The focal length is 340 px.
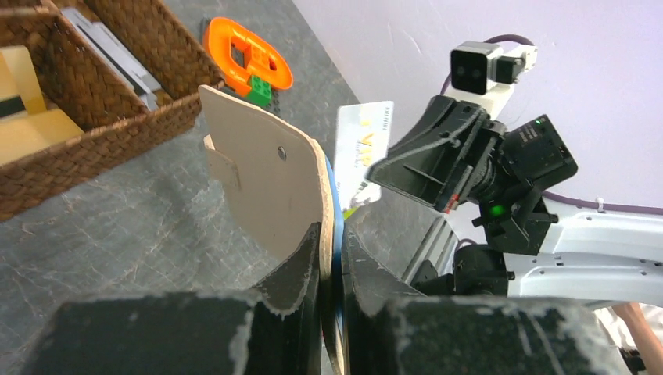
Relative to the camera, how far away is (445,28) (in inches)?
27.06

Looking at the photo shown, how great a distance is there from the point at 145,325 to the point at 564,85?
0.766m

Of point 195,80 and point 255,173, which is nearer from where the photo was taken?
point 255,173

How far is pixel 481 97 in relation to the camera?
32.3cm

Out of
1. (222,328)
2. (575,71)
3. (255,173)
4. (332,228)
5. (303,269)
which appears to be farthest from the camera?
(575,71)

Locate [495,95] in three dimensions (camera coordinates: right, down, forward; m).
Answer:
(0.149, -0.088, 0.317)

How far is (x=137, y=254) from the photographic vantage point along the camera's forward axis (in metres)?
0.277

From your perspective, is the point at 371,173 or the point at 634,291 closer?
the point at 371,173

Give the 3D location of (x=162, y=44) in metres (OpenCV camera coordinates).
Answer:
(-0.181, -0.149, 0.348)

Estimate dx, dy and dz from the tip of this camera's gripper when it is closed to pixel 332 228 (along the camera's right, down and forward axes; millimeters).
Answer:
(0, -4, -28)

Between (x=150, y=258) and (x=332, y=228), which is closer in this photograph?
(x=332, y=228)

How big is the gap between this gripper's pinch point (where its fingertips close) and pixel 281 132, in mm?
50

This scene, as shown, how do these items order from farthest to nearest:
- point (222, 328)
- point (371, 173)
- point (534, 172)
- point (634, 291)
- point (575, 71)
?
1. point (575, 71)
2. point (634, 291)
3. point (534, 172)
4. point (371, 173)
5. point (222, 328)

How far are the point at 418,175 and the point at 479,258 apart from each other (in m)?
0.244

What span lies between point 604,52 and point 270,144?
2.256 feet

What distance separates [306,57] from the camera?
2.246ft

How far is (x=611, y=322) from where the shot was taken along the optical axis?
1218 millimetres

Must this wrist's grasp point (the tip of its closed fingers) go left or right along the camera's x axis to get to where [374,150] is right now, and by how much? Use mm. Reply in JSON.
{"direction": "right", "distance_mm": 31}

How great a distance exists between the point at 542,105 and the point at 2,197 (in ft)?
2.507

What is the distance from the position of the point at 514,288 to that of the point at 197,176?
16.27 inches

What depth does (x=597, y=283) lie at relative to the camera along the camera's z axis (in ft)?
1.352

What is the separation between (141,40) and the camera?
1.155 ft

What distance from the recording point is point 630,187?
623 millimetres

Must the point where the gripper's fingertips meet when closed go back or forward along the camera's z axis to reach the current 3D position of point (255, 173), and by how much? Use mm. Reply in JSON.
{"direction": "forward", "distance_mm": 38}

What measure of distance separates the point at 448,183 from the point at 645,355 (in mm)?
1231

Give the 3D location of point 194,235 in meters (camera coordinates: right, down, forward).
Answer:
(-0.136, 0.045, 0.321)

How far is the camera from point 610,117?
0.605 metres
